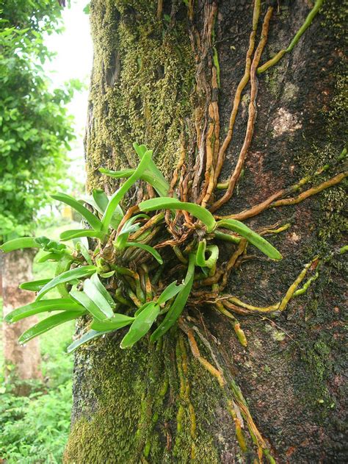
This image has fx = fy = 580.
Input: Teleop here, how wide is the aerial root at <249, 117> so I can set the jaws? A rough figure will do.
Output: 1 cm
